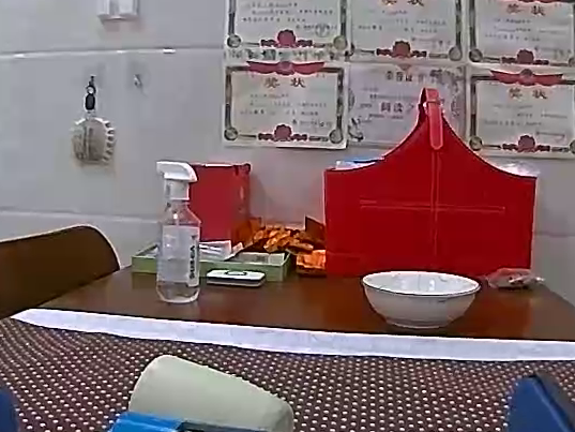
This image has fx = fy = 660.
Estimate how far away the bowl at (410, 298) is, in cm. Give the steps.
Physical size ~ 14.8 cm
Edge pixels: (367, 300), (472, 300)
Size in pixels = 472 - 367 = 105 px
Depth = focal length * physical size / size in pixels = 660 * 14.8 / 105 = 93.0 cm
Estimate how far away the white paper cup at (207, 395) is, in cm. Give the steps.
Physical size ~ 11.5 cm
Edge pixels: (137, 381), (292, 412)
Size in pixels = sqrt((292 - 137)**2 + (412 - 381)**2) = 158 px
Depth = focal length * physical size / size in pixels = 660 * 11.5 / 158 = 48.0 cm
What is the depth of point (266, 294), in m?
1.114
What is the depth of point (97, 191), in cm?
156.0
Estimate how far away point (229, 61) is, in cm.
149.5
